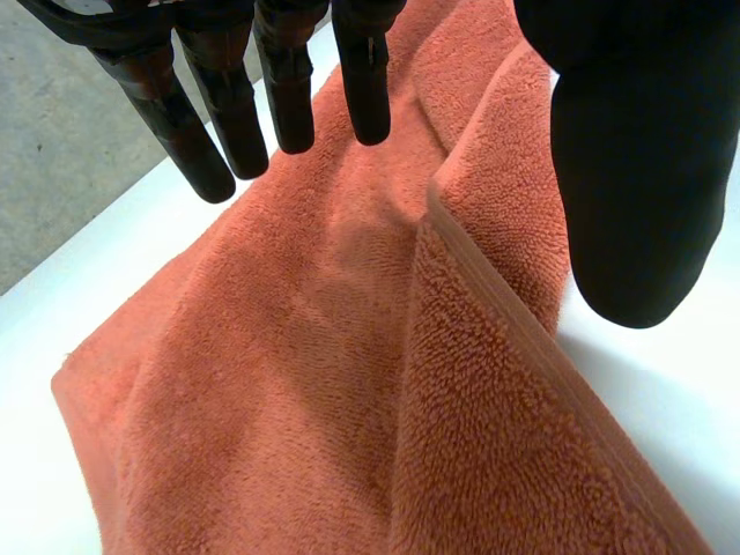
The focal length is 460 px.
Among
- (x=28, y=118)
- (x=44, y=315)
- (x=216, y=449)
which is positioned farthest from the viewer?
(x=28, y=118)

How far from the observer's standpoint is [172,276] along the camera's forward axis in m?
0.31

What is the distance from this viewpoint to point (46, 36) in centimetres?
52.0

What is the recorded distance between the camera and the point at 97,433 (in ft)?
0.78

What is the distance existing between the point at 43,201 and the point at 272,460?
1.901ft

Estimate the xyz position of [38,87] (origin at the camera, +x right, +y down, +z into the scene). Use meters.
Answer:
(-0.392, -0.229, 0.531)

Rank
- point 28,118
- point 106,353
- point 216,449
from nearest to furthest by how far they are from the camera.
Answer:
point 216,449, point 106,353, point 28,118

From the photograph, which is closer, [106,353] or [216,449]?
[216,449]

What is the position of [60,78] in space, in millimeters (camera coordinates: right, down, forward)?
(-372, -244, 539)

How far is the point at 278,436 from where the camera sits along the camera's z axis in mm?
170

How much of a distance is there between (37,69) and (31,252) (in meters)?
0.22

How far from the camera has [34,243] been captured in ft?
1.90

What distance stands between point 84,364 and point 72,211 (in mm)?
392

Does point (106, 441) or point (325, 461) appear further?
point (106, 441)

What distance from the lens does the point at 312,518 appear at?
0.471 feet

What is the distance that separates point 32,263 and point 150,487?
0.56 m

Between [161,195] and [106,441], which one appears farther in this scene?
[161,195]

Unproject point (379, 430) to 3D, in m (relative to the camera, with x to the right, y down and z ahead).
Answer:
(0.003, 0.051, 0.153)

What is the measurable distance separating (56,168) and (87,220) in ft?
0.24

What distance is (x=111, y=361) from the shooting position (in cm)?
27.9

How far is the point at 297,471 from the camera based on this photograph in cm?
15.8

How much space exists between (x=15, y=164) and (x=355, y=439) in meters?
0.61

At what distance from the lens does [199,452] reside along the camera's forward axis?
0.570ft
